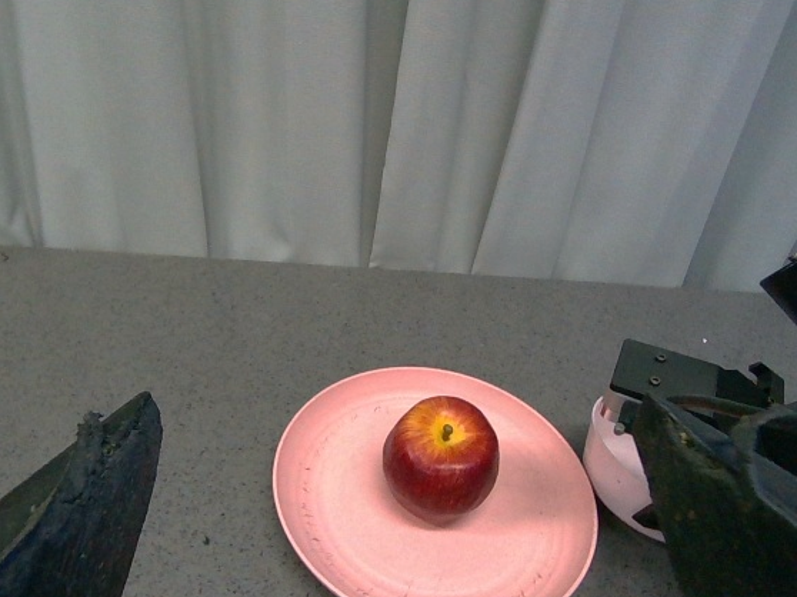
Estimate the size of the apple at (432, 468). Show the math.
True span ≈ 8.2 cm
Endpoints: (399, 502), (485, 416)
Apparent span = √((485 − 399)² + (502 − 416)²) = 122 px
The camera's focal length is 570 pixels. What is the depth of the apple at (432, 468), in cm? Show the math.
Distance = focal length × true span / apparent span = 570 × 8.2 / 122 = 38.3 cm
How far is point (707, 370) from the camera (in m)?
0.33
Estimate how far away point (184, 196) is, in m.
0.67
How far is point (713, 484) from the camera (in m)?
0.08
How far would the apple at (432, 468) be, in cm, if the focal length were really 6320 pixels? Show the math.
Distance = focal length × true span / apparent span = 6320 × 8.2 / 122 = 424.8 cm
